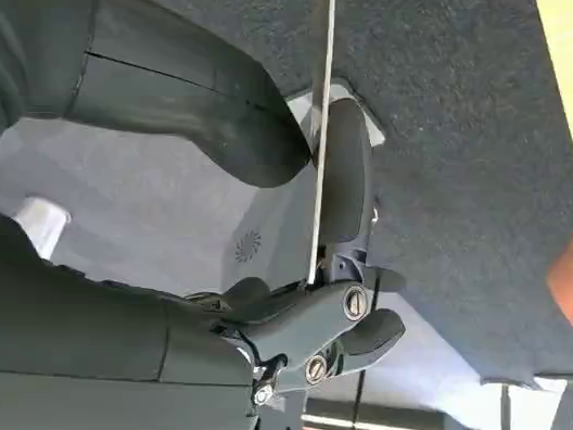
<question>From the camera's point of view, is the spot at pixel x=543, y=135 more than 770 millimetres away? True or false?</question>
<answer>True</answer>
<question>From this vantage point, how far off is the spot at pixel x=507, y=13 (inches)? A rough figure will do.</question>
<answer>41 inches</answer>
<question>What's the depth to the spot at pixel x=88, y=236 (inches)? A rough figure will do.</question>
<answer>111 inches</answer>
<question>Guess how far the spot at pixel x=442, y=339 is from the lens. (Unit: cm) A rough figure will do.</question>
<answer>284 centimetres</answer>
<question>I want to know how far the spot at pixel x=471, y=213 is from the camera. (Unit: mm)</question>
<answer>1702 millimetres</answer>
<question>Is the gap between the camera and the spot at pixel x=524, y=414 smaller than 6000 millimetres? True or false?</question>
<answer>True</answer>
